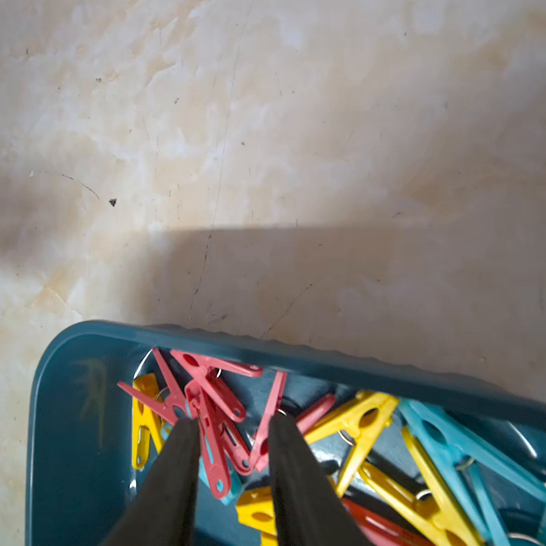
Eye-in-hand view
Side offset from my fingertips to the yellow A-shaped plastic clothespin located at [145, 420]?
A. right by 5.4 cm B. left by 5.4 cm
B
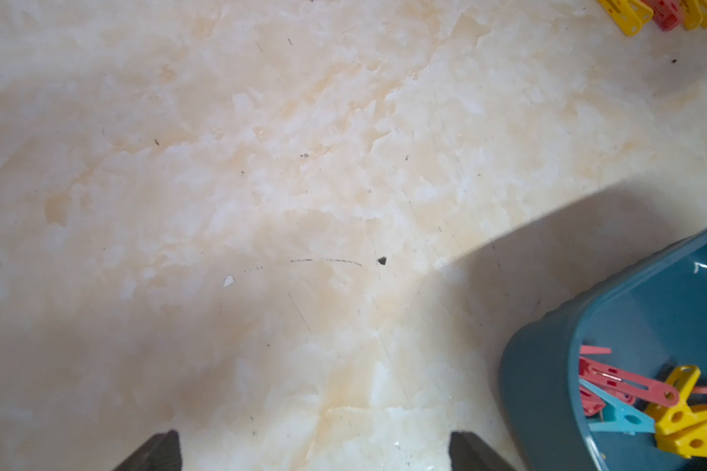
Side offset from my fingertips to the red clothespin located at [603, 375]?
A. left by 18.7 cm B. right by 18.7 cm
B
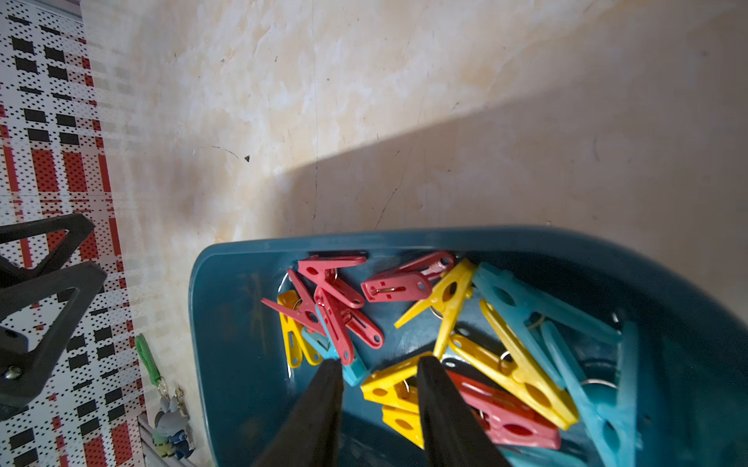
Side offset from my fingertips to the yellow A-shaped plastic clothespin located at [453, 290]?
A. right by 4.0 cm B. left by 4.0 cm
A
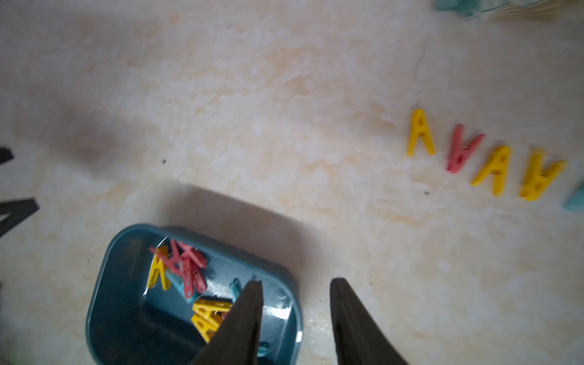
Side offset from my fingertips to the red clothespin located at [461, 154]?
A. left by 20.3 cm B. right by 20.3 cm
B
